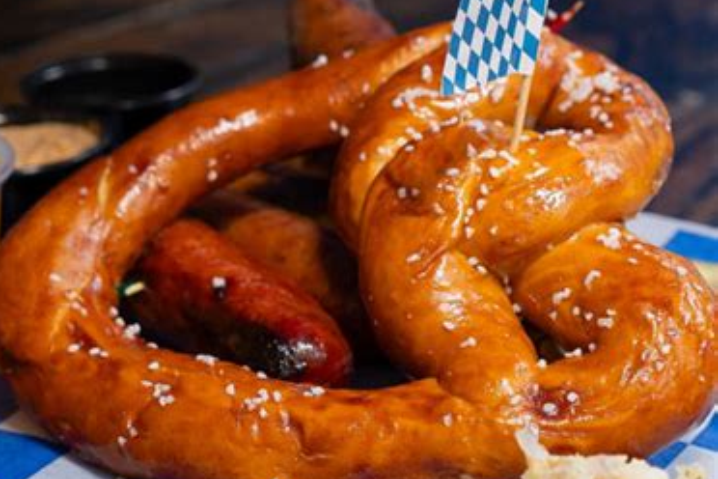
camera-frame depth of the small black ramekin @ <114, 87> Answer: The depth is 87.0 centimeters.
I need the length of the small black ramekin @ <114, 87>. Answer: Approximately 6.8 centimeters.
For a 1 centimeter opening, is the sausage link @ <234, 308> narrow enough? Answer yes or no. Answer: no
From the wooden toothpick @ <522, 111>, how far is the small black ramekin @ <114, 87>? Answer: My estimate is 27.6 centimeters.
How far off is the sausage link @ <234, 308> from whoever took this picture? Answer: About 64.3 centimeters.
